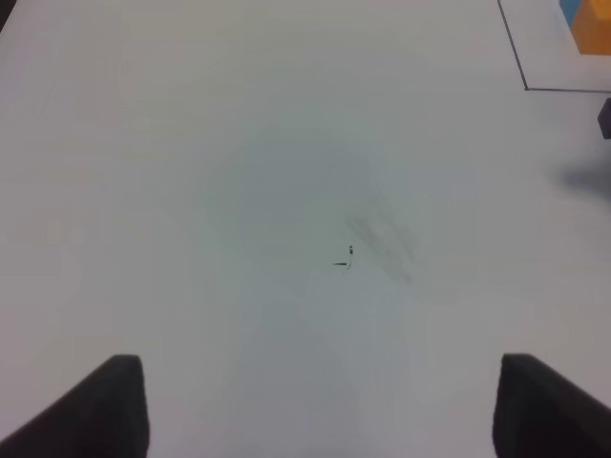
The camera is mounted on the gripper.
The spot at pixel (149, 75) sits 50 centimeters from the camera.
The spot at pixel (465, 261) has a depth from the camera of 41 centimeters.
Seen from the camera, the spot at pixel (550, 93) lies at a depth of 50 centimeters.
